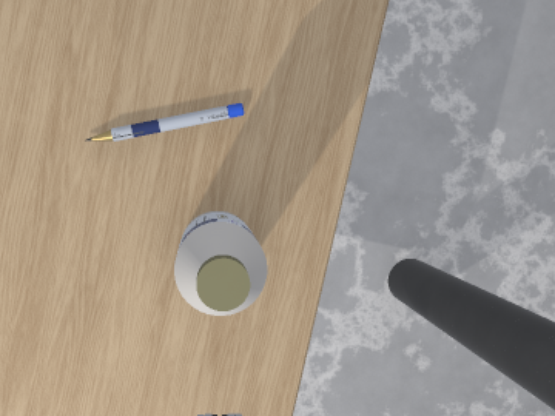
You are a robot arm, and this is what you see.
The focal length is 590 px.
Calculate the distance from the bottle near (221, 271) to the pen near (170, 124). Answer in m. -> Roughly 0.168 m
Is the pen near (170, 124) or is the bottle near (221, 271) the farther one from the camera? -> The pen
What is the distance between the camera and the point at (117, 248), in m? -> Roughly 0.464 m
I'd like the distance from the camera to the point at (198, 114). Answer in m. -> Roughly 0.454 m
the depth at the point at (361, 104), in m? -> Roughly 0.479 m
